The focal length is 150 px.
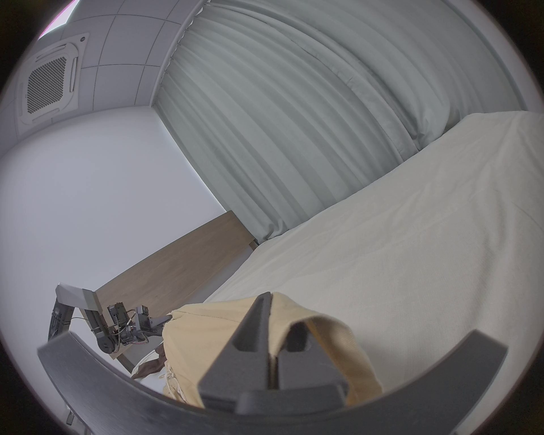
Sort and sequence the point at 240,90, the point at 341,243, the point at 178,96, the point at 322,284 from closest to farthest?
the point at 322,284, the point at 341,243, the point at 240,90, the point at 178,96

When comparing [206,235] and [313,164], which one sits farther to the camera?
[206,235]

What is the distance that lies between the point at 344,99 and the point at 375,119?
219mm

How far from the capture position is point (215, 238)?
4.039 ft

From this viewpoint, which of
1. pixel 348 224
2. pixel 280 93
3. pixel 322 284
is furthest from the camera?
pixel 280 93

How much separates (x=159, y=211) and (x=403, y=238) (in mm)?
1505

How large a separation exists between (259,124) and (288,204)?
678 mm

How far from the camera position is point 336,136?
80.0 centimetres

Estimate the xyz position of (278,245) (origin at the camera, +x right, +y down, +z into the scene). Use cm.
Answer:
(4.5, 19.0, 98.1)

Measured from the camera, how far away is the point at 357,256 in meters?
0.332

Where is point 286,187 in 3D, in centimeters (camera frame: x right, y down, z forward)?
(11.5, -22.9, 110.2)

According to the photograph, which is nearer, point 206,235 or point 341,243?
point 341,243

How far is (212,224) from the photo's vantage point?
4.188 ft

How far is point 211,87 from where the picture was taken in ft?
3.267

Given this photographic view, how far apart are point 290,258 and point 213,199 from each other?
1187 mm

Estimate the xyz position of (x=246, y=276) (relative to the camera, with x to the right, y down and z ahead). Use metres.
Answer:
(-0.151, 0.344, 0.826)

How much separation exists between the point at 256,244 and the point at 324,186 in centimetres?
86.9

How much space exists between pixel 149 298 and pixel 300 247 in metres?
0.983

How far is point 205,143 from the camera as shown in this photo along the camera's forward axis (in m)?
1.281

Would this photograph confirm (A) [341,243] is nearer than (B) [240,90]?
Yes

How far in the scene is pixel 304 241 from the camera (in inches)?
28.49

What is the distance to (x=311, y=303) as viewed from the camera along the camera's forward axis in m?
0.300

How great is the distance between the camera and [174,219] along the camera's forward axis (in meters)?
1.141
